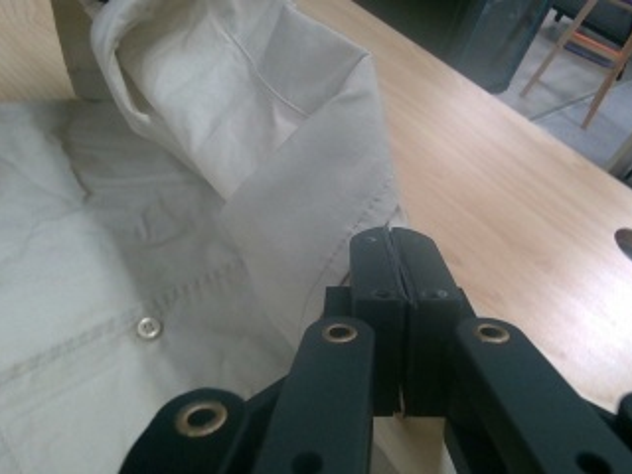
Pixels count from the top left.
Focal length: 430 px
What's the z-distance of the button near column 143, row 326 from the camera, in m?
0.207 meters
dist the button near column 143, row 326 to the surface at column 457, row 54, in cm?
160.2 centimeters
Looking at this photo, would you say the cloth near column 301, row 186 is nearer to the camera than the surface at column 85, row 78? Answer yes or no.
yes
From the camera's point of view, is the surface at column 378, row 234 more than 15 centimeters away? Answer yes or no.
no
